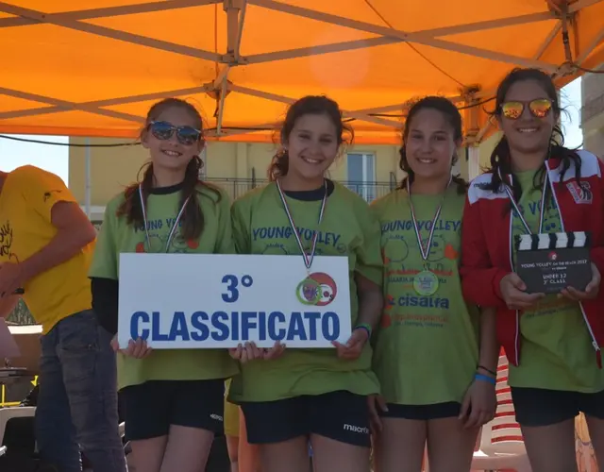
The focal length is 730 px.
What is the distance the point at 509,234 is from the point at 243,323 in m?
0.96

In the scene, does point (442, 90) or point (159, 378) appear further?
point (442, 90)

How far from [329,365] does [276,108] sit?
3.95m

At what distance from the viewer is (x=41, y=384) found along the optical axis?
349cm

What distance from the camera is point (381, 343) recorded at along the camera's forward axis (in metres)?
2.72

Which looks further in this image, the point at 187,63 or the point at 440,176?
the point at 187,63

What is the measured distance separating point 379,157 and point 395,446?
20.0 meters

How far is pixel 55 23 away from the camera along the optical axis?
4.41 m

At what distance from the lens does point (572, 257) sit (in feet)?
7.53

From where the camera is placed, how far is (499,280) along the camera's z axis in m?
2.43

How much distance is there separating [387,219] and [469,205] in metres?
0.33

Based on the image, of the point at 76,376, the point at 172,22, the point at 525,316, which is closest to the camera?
the point at 525,316

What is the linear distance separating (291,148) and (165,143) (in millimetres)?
463

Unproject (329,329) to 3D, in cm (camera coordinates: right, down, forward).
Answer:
(10, 32, 251)

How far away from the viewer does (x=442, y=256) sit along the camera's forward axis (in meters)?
2.71

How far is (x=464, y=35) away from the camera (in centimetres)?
521

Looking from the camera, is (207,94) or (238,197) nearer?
(238,197)

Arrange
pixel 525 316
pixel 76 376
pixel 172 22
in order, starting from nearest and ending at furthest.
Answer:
pixel 525 316 → pixel 76 376 → pixel 172 22

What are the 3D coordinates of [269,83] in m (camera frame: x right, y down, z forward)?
(-0.26, -1.21, 5.84)

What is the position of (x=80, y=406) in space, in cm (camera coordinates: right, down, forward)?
(-97, 75, 323)

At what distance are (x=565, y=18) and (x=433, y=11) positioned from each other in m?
0.85

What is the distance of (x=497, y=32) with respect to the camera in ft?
16.8

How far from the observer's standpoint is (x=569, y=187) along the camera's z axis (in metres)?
2.49
